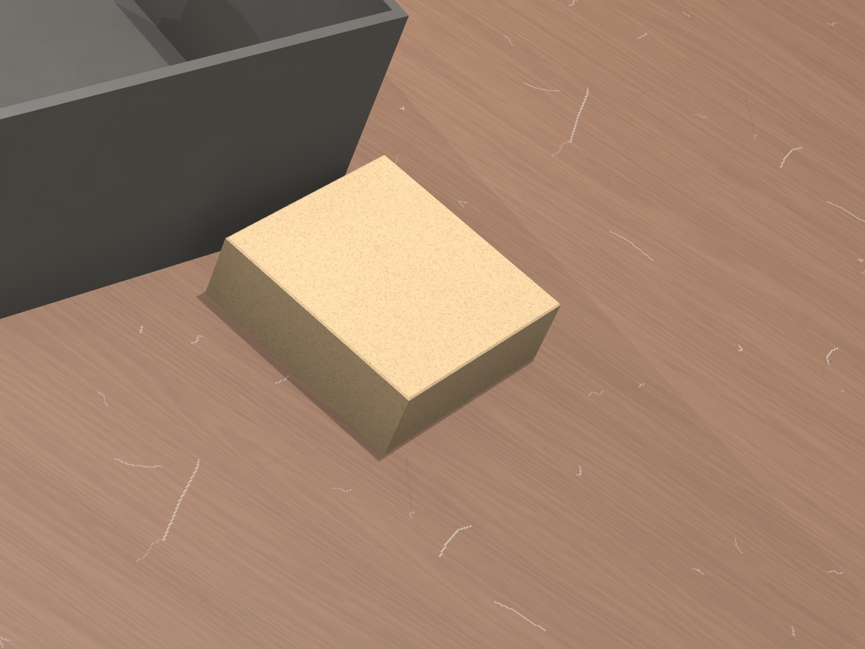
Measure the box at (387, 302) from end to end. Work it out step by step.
Real size ≈ 11.6 cm
Edge pixels: (282, 208), (484, 389)
Size in the image = √((484 - 282)² + (389 - 208)²) = 271 px
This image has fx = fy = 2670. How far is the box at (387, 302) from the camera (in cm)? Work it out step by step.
Distance from the camera = focal length × real size / size in the image = 2670 × 11.6 / 271 = 114.3 cm
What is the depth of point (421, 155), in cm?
125.8
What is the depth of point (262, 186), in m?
1.15
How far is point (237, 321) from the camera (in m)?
1.14
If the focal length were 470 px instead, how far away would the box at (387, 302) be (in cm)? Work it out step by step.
Distance from the camera = focal length × real size / size in the image = 470 × 11.6 / 271 = 20.1 cm
